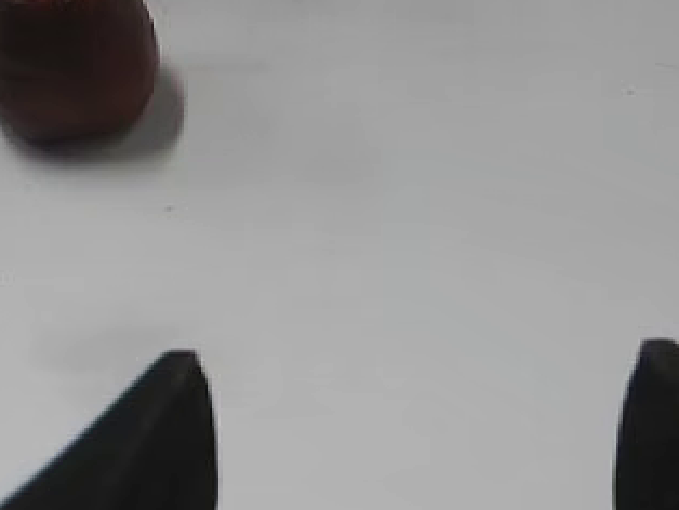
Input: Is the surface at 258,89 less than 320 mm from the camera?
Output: No.
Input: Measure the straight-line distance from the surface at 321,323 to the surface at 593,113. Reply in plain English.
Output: Just about 151 mm.
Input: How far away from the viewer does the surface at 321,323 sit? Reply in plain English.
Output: About 388 mm from the camera.
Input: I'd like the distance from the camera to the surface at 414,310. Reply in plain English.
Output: Close to 388 mm.
